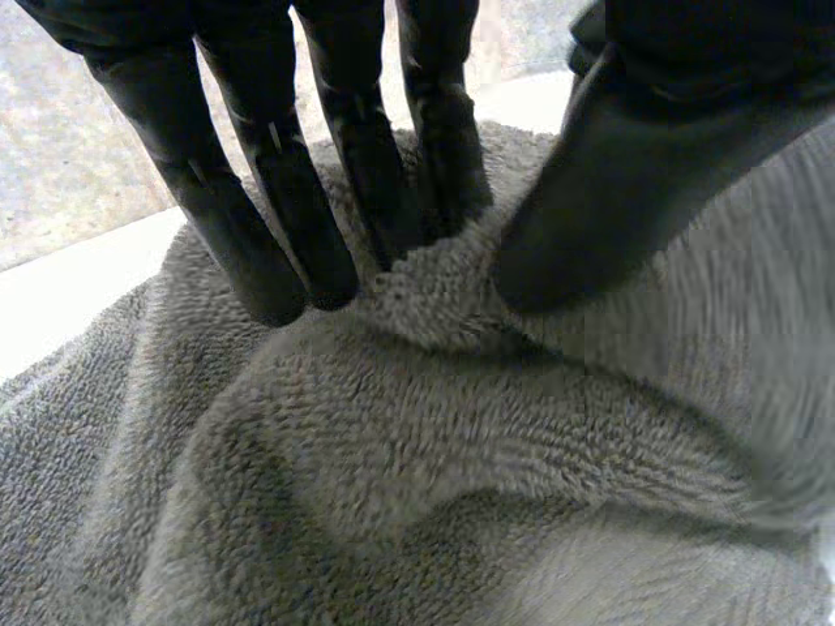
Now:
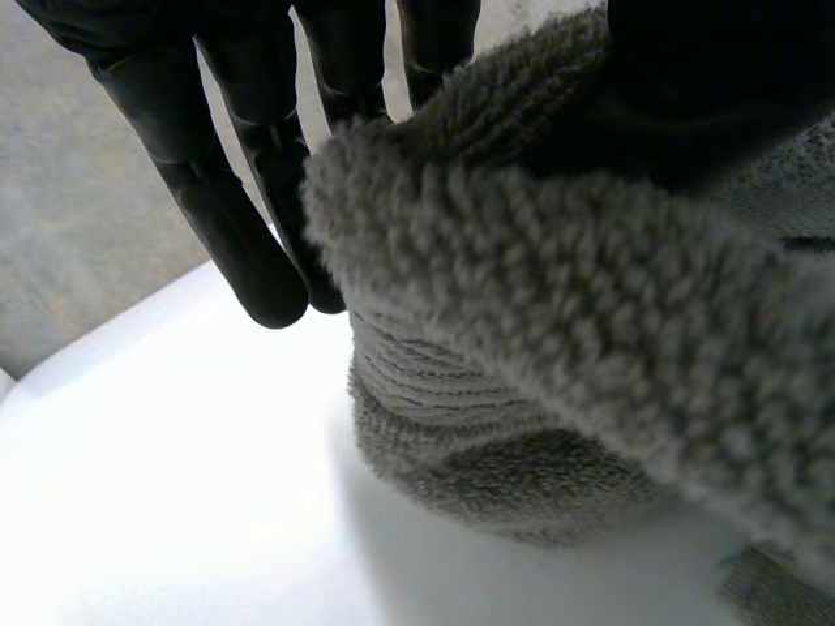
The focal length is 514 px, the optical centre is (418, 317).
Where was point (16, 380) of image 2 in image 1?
out of view
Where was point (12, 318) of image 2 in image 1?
out of view
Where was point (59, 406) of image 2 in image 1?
out of view
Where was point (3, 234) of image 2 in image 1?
out of view
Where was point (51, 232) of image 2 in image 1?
out of view
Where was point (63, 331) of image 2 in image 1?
out of view
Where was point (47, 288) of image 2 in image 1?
out of view
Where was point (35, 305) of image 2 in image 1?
out of view
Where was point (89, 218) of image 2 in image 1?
out of view
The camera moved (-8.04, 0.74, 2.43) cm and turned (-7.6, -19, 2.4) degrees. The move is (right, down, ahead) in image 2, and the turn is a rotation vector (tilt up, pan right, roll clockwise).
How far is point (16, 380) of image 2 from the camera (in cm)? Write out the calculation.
Match in image 1: out of view, so can't triangulate
Depth by eye ≈ 61.6 cm
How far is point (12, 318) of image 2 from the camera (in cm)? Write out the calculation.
Match in image 1: out of view, so can't triangulate
Depth by eye ≈ 60.4 cm
